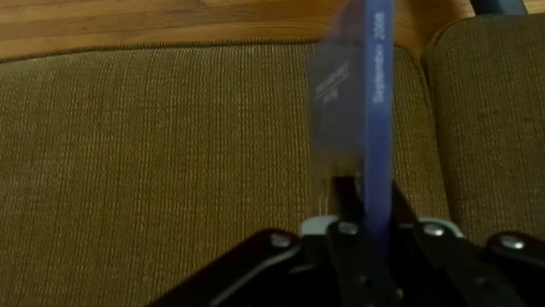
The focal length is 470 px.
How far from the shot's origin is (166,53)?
50.0 cm

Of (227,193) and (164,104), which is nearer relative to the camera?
(227,193)

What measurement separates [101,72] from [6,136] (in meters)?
0.114

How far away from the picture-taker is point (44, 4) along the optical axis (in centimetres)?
114.9

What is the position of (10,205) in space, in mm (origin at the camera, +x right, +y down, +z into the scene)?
(-248, 49, 448)

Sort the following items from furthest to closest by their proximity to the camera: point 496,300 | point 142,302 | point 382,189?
point 142,302 > point 382,189 > point 496,300

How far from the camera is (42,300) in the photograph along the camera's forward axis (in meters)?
0.408

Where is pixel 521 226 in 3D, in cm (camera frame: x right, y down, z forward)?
(21.1, 6.2, 39.9)

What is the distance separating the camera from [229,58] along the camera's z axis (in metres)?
0.488

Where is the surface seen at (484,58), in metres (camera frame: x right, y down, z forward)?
(0.208, -0.093, 0.464)

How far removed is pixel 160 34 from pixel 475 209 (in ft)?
2.751

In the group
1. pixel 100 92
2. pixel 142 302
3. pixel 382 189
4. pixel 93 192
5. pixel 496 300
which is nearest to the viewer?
pixel 496 300

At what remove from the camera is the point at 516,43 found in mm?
464

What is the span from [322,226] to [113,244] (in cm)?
32.6

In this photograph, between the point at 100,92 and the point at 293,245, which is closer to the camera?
the point at 293,245

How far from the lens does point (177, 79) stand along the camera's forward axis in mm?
483

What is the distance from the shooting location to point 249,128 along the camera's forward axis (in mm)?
451

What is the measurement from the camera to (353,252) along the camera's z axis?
11.3 cm

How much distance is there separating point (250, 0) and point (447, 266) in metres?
1.037

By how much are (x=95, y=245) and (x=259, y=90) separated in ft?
0.688

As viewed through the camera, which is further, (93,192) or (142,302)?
(93,192)

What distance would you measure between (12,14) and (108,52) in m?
0.817

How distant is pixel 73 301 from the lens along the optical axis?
0.404m
